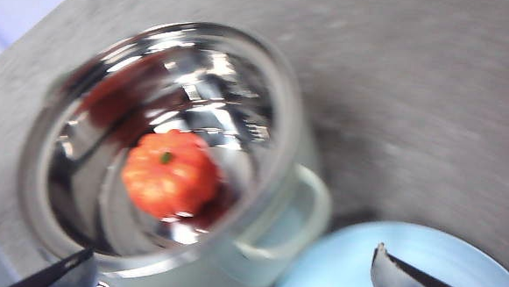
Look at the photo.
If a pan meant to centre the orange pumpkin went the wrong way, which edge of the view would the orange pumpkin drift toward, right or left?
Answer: left
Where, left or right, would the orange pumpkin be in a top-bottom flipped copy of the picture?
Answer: left
